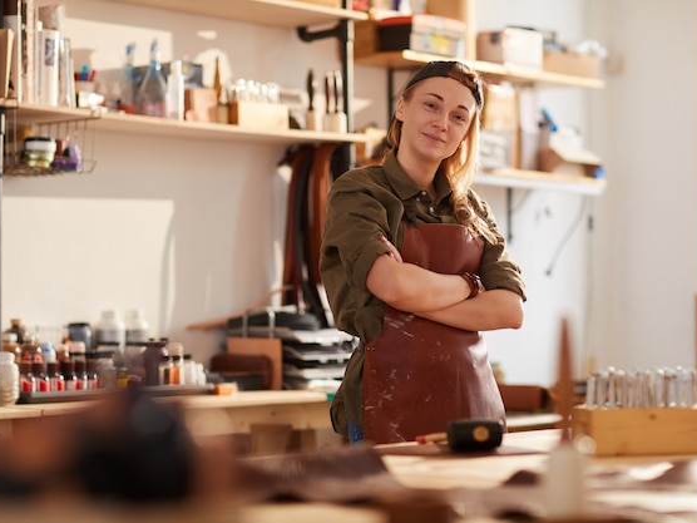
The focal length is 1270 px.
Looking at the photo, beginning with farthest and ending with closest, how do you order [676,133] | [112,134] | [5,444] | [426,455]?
[676,133]
[112,134]
[426,455]
[5,444]

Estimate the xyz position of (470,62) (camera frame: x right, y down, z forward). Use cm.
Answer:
(49, -80, 509)

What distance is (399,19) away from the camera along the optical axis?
15.8ft

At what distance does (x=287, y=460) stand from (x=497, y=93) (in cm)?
358

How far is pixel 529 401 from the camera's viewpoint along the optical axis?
182 inches

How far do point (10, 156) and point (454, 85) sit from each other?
1572mm

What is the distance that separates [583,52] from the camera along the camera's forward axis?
5.68 meters

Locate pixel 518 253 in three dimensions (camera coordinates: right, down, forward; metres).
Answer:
(0.76, -0.03, 5.68)

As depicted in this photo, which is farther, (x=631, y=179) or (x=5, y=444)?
(x=631, y=179)

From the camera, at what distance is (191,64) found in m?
4.38

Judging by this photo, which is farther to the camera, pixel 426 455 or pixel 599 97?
pixel 599 97

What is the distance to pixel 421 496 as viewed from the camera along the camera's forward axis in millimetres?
1470

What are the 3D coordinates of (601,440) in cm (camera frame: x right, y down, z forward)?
(42, 30, 214)

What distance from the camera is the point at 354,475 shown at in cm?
173

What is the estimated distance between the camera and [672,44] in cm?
600

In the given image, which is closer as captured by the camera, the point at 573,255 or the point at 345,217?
the point at 345,217

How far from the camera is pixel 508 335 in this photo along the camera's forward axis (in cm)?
557

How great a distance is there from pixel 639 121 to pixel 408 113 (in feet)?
11.3

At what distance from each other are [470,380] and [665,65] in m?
3.71

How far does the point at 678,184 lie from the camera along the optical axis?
5.98 metres

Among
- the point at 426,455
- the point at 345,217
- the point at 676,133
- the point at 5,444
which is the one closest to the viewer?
the point at 5,444

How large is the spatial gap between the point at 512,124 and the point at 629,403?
126 inches

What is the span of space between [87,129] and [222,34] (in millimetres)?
696
